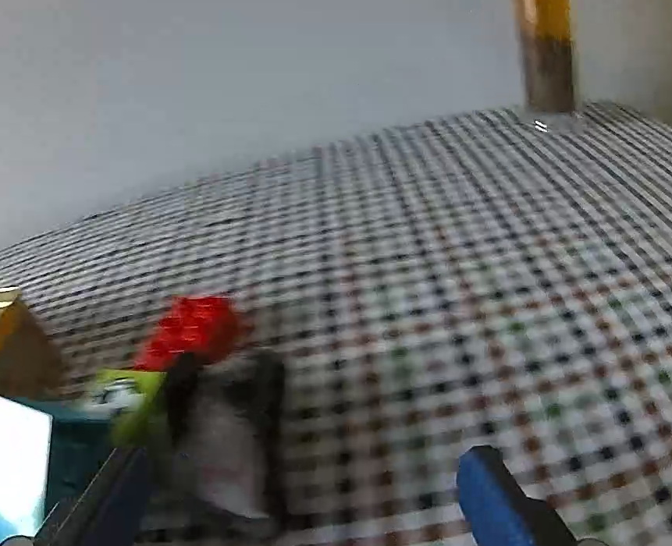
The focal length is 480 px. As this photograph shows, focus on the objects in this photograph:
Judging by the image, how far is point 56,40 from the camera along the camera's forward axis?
35.2 centimetres

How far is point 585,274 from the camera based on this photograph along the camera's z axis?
22.5cm

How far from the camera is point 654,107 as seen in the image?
17.97 inches

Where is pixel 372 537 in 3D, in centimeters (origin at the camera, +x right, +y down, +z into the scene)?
(1.3, 8.4, 13.6)

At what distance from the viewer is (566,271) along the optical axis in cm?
22.8

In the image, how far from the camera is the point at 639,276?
0.21 metres

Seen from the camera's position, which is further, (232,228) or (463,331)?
(232,228)

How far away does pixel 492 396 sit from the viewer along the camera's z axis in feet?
0.57

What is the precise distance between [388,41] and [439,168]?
0.475ft

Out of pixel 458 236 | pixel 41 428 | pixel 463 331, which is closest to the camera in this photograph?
pixel 41 428

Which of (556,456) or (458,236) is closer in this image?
(556,456)

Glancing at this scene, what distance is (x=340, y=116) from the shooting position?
437 millimetres

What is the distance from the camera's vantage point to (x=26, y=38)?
13.51 inches

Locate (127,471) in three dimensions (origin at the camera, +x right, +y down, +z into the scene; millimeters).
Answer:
(-44, 41, 88)

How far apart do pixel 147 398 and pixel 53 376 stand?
0.359 ft

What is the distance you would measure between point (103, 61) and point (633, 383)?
1.508 feet

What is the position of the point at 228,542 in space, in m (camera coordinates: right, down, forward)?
(-0.036, 0.091, 0.141)

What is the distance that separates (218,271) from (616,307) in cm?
22.6

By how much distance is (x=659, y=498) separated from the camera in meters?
0.12

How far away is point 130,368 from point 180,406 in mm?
91

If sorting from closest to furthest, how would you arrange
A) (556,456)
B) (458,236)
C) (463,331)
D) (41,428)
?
(41,428)
(556,456)
(463,331)
(458,236)

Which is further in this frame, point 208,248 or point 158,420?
point 208,248

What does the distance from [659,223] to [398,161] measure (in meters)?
0.21
